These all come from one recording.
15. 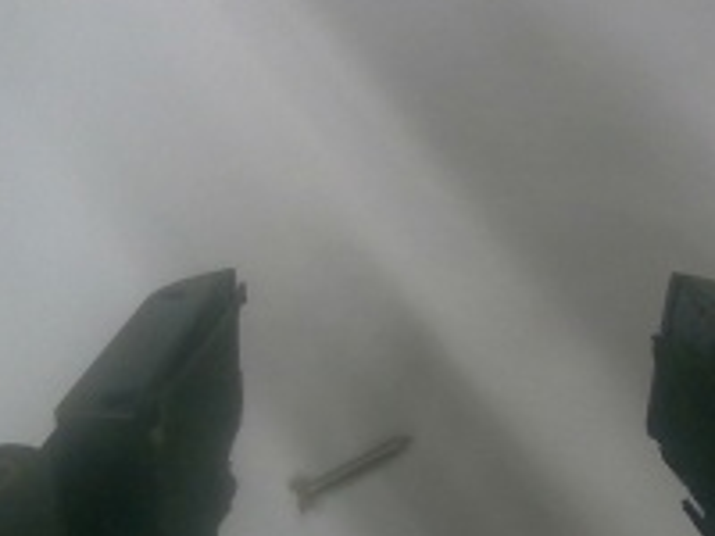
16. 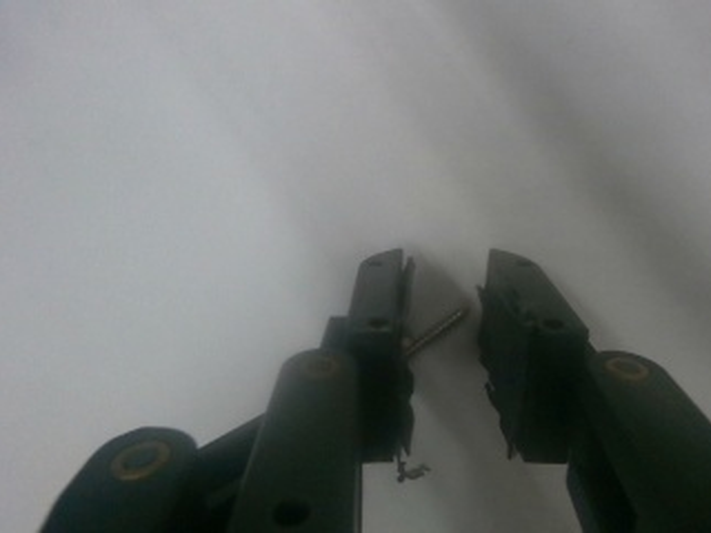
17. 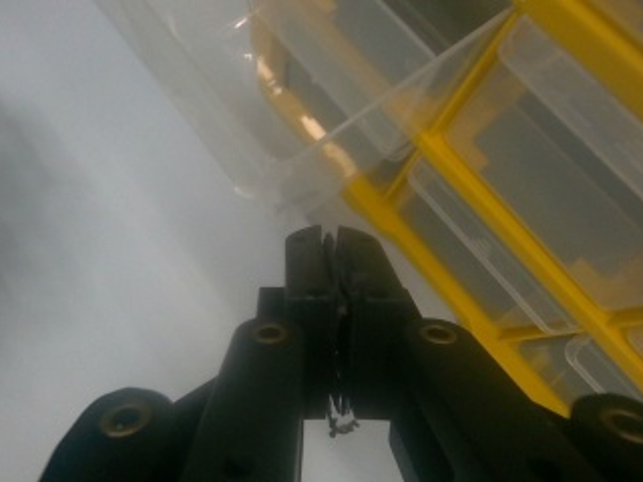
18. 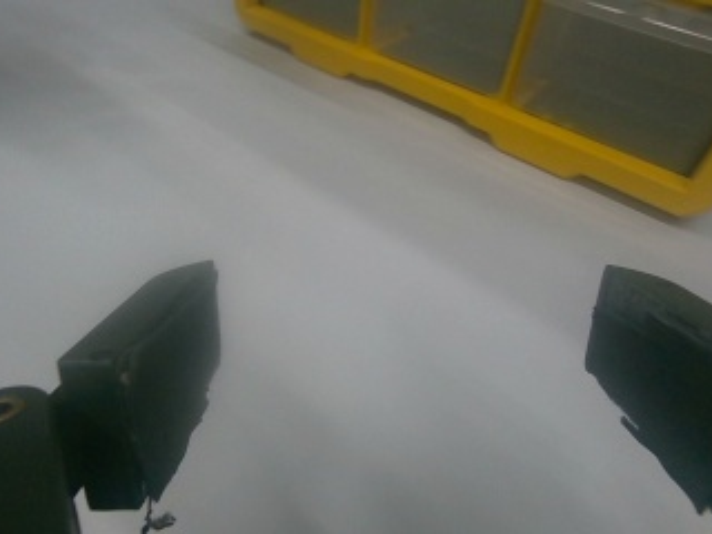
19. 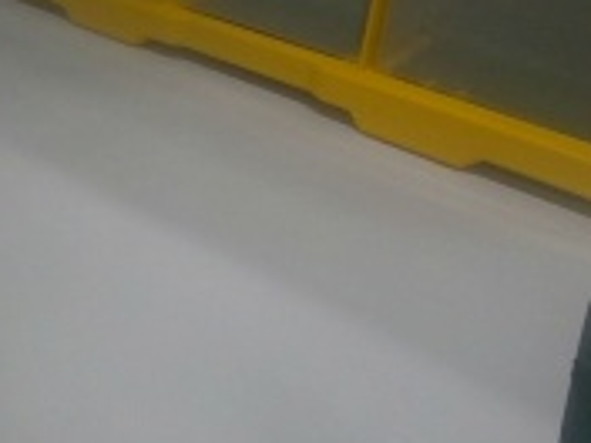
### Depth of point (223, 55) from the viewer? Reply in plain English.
Close to 383 mm.

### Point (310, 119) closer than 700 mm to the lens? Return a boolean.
true

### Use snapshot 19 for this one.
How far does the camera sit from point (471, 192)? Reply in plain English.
It's 322 mm away.

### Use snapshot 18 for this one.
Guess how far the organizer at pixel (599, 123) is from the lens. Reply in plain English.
About 287 mm from the camera.

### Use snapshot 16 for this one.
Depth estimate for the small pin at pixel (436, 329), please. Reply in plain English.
Maybe 111 mm.

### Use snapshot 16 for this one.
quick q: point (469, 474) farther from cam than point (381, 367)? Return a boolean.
true

